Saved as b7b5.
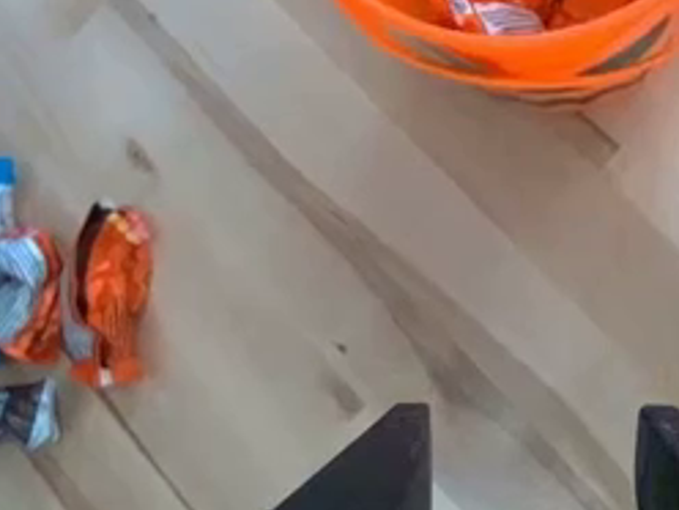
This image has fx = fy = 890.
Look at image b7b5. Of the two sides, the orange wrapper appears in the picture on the left.
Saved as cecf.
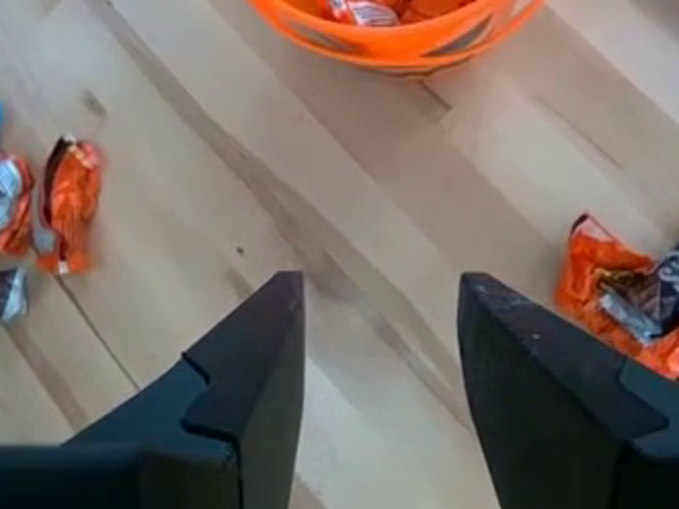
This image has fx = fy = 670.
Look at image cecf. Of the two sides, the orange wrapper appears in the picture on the left.
